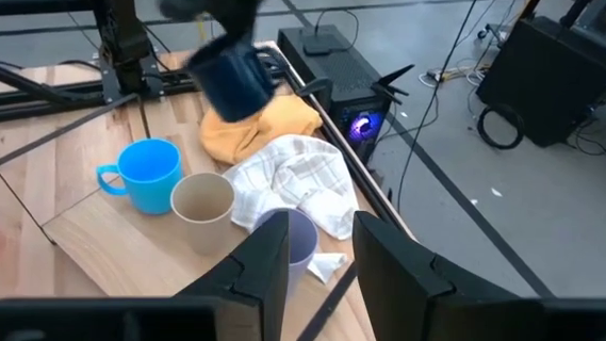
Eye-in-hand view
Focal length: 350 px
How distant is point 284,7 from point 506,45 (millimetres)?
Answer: ~1874mm.
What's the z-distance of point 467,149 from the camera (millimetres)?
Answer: ~2135mm.
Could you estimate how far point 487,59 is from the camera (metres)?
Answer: ~2.942m.
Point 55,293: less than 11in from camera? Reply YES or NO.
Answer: NO.
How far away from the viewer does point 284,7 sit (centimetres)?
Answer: ~315.2cm.
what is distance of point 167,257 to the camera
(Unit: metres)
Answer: ~0.500m.
